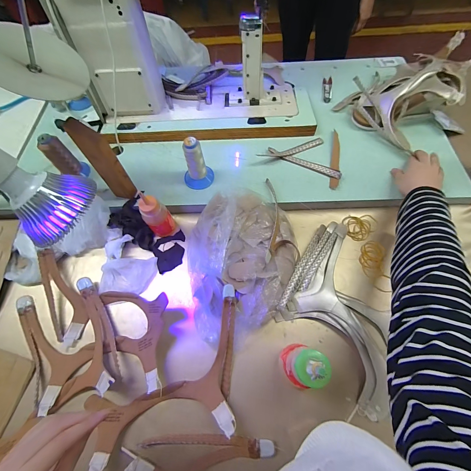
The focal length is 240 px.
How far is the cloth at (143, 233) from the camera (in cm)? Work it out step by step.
Opposite edges: (121, 206), (182, 262)
True size ≈ 18.0 cm
Size in the image = √((182 - 121)² + (262 - 206)²) = 83 px
Distance from the camera = focal length × true size / size in the image = 240 × 18.0 / 83 = 52.0 cm
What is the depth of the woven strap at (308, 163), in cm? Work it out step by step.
Opposite edges: (267, 149), (341, 176)
True size ≈ 18.6 cm
Size in the image = √((341 - 267)² + (176 - 149)²) = 79 px
Distance from the camera = focal length × true size / size in the image = 240 × 18.6 / 79 = 56.5 cm
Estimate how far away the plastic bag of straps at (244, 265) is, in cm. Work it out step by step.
Opposite edges: (245, 191), (245, 333)
True size ≈ 27.3 cm
Size in the image = 333 - 191 = 142 px
Distance from the camera = focal length × true size / size in the image = 240 × 27.3 / 142 = 46.1 cm
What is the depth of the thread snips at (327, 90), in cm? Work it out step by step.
Opposite edges: (327, 78), (327, 103)
True size ≈ 7.3 cm
Size in the image = 103 - 78 = 25 px
Distance from the camera = focal length × true size / size in the image = 240 × 7.3 / 25 = 70.1 cm
